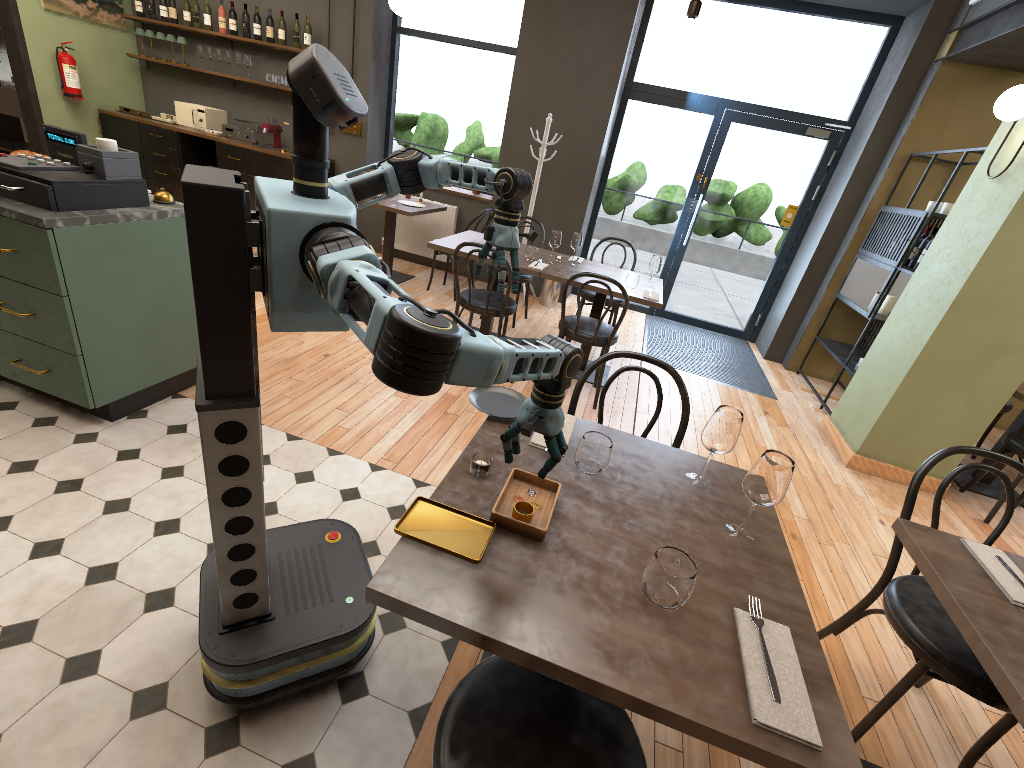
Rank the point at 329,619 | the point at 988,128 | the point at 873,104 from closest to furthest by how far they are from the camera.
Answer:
the point at 329,619
the point at 988,128
the point at 873,104

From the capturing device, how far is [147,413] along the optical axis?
2.235 meters

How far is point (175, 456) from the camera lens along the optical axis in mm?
2022

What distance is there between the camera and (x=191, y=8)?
5.083 meters

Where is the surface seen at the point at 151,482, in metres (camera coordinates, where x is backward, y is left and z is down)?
(-1.871, 1.429, 0.390)

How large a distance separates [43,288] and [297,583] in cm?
158.1

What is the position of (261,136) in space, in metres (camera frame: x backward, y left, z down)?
(-5.087, 2.699, -2.667)

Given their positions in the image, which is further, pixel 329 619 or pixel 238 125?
pixel 238 125

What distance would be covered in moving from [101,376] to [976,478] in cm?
490.4

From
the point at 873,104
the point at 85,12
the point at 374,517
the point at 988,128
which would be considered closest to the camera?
the point at 374,517

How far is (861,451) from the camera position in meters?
3.061

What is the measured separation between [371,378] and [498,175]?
6.954ft

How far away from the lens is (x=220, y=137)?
503.6 cm

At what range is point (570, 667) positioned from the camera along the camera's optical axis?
2.429 ft

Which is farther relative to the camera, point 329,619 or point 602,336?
point 602,336

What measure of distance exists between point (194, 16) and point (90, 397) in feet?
16.802

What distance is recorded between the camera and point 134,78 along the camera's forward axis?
216.56 inches

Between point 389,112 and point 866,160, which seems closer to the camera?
point 866,160

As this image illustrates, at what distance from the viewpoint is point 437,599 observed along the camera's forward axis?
2.629ft

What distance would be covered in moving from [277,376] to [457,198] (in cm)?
314.3

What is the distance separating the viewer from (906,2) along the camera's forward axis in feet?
12.147

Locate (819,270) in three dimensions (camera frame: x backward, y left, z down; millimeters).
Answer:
(-4404, -2868, -1059)

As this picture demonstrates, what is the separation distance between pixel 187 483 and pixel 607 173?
15.463 feet
